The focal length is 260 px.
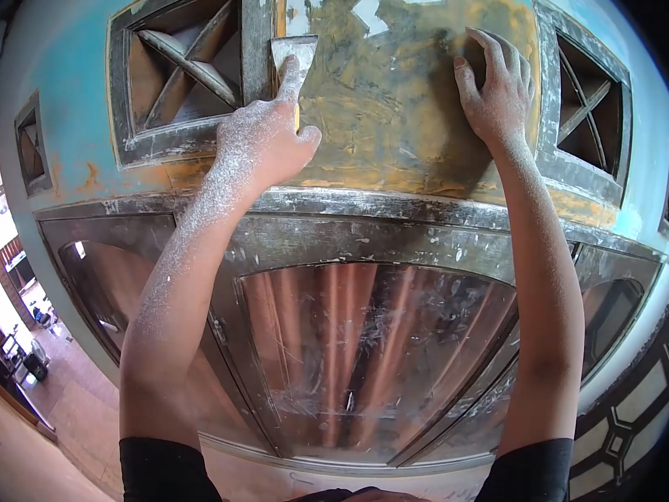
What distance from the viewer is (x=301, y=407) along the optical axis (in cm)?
72.1

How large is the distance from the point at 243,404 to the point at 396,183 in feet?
2.789

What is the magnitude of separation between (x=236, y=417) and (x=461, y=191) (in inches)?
78.67

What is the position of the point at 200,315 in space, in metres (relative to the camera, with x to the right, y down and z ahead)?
(-0.134, 0.065, 0.230)

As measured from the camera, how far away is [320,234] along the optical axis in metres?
0.378

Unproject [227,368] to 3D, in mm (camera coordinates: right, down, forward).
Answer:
(-288, 326, 613)

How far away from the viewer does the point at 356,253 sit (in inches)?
15.30

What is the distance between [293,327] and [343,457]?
1.443 metres

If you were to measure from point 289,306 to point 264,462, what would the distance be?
57.52 inches

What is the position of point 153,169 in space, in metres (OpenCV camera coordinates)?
(-0.287, -0.135, 0.322)

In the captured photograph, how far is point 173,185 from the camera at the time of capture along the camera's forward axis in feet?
1.104

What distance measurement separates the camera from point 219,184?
207mm

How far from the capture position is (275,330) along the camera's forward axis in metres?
0.790

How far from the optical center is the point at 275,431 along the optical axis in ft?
2.899

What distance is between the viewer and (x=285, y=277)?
727 mm

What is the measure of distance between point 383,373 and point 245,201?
2.747ft

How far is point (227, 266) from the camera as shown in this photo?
428mm

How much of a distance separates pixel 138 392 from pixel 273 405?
673mm
